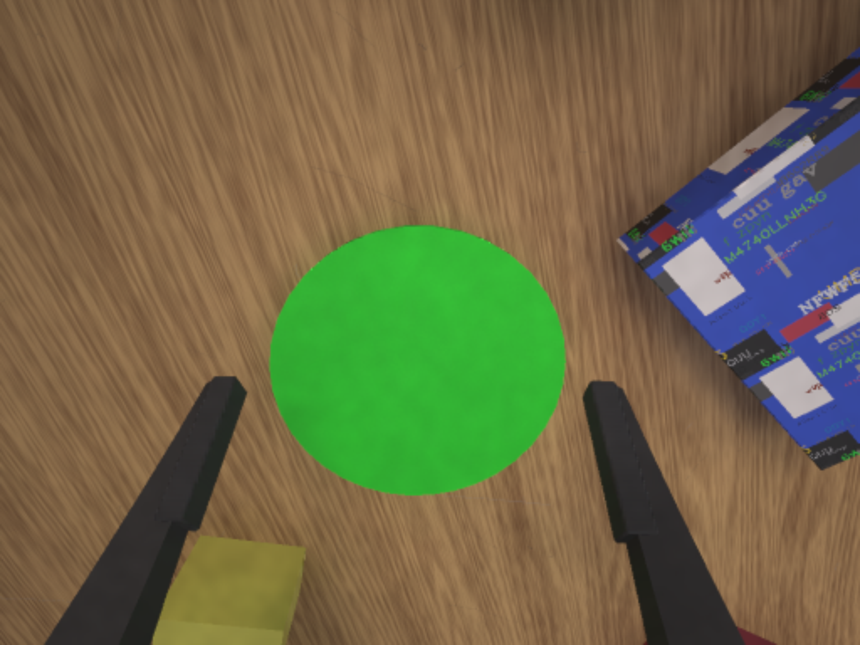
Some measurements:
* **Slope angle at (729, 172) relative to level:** 90°
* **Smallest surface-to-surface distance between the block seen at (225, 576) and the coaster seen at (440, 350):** 1.6 inches
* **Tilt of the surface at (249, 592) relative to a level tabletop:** 90°
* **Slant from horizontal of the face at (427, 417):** 0°
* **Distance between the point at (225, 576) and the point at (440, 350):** 4.5 inches
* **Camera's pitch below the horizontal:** 71°
